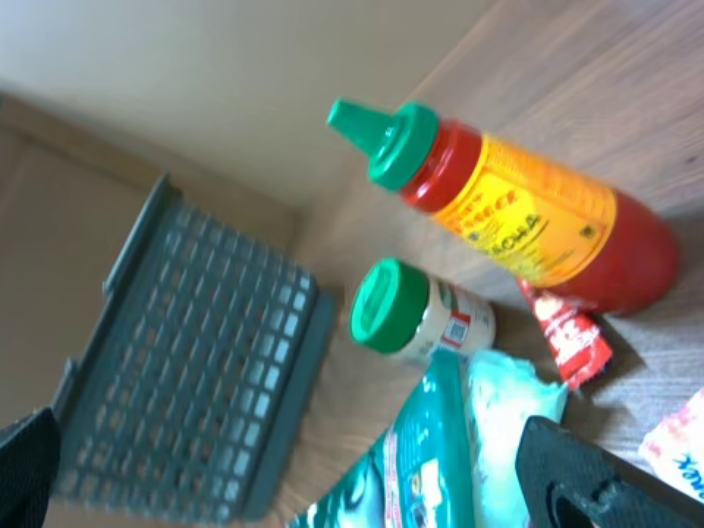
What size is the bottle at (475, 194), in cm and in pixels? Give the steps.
Physical size ≈ 17.0 cm
Edges: (343, 136), (672, 281)
Size in pixels = sqrt((672 - 343)^2 + (281 - 136)^2) = 360 px
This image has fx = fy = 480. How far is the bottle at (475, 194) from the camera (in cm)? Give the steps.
Depth = focal length * physical size / size in pixels = 480 * 17.0 / 360 = 22.7 cm
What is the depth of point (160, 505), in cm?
52.4
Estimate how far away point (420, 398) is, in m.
0.301
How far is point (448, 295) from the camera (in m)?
0.317
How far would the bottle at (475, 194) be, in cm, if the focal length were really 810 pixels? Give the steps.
Depth = focal length * physical size / size in pixels = 810 * 17.0 / 360 = 38.2 cm
